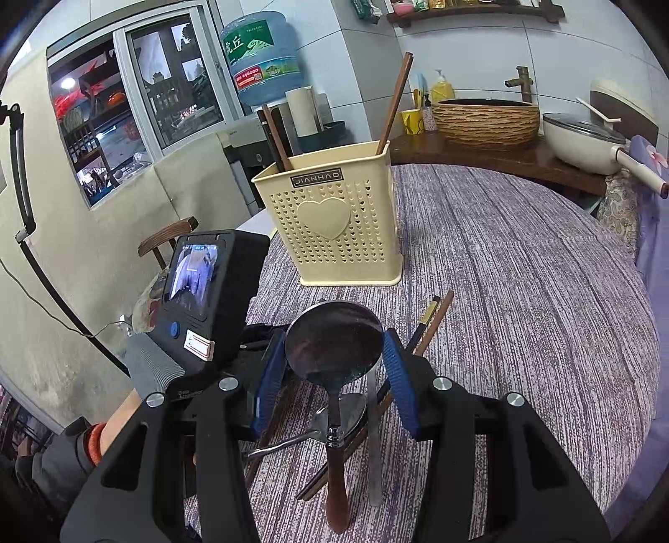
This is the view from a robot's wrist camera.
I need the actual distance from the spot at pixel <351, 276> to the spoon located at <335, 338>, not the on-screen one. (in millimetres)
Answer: 200 mm
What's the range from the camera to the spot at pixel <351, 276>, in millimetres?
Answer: 310 mm
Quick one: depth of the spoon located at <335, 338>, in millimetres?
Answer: 112 mm
